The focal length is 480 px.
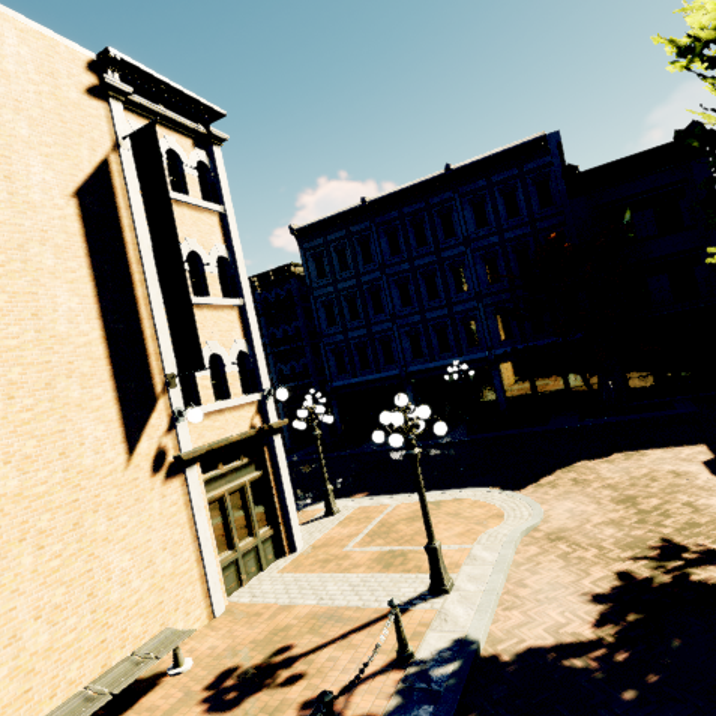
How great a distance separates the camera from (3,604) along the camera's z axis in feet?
22.2

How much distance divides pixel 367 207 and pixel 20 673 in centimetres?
2484

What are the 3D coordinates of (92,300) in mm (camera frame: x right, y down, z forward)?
(-4856, -1049, 8850)

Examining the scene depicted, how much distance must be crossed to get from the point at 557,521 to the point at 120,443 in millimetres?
9574

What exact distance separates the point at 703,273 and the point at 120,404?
76.0 feet

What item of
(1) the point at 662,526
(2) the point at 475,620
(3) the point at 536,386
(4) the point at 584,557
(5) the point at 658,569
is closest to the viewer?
(2) the point at 475,620

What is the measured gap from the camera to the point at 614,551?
30.2 feet

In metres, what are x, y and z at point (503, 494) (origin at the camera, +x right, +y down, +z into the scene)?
(4.21, 3.93, 13.81)

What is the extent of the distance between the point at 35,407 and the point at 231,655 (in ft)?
17.3

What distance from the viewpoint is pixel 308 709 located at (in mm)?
6529

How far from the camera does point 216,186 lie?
1274 centimetres

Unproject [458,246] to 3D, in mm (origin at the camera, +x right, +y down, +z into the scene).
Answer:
(5404, -5953, 25594)

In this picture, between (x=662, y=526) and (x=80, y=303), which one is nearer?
(x=80, y=303)

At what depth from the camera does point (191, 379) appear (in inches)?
428

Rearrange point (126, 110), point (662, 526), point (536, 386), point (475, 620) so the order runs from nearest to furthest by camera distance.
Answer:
point (475, 620) → point (662, 526) → point (126, 110) → point (536, 386)

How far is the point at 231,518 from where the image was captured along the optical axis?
11.1 metres

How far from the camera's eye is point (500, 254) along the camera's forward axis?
2482cm

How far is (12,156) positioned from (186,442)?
5.90 m

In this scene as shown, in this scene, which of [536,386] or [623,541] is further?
[536,386]

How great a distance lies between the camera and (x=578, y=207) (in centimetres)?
2243

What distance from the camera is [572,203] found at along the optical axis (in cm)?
2253

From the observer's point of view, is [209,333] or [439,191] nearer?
[209,333]

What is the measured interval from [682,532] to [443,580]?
16.1 feet
